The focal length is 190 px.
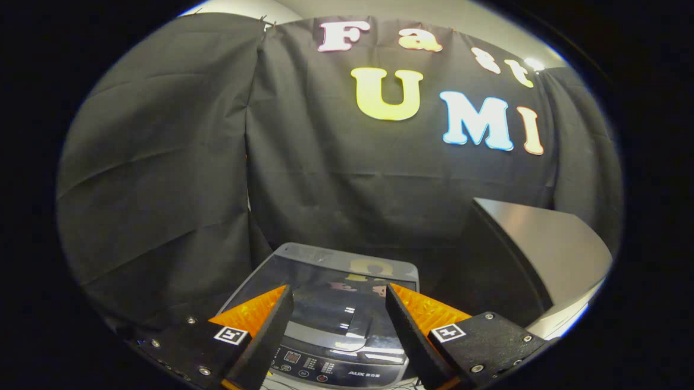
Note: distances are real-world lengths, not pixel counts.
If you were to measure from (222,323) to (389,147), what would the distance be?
2.721 feet

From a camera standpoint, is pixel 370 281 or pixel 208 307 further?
pixel 208 307

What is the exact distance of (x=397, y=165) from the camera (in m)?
0.802

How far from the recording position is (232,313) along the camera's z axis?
0.082m

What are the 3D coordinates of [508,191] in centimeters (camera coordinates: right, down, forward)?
(77.5, -4.1, 70.1)

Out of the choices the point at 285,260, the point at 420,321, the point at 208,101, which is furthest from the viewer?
the point at 208,101

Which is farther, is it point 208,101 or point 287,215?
point 287,215

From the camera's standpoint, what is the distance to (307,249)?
46.2cm

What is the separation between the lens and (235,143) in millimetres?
668

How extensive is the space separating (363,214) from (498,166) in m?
0.700

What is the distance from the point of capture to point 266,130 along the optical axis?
0.740 m

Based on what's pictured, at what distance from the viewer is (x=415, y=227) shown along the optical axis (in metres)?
0.836

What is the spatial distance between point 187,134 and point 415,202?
980 millimetres

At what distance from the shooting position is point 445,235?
0.816m

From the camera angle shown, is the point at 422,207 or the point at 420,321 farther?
the point at 422,207

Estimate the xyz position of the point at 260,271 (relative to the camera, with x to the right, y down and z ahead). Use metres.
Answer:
(-0.193, 0.194, 0.374)

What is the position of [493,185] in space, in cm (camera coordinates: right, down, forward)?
(68.1, -6.4, 72.4)

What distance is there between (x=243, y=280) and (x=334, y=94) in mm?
1046

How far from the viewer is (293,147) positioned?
78.3 centimetres

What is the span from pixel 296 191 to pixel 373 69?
2.440 ft

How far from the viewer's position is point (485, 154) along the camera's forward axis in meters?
0.704

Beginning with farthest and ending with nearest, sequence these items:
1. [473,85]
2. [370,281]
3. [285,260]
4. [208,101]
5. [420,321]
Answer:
[473,85] > [208,101] > [285,260] > [370,281] > [420,321]

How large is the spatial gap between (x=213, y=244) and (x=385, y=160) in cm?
81.6
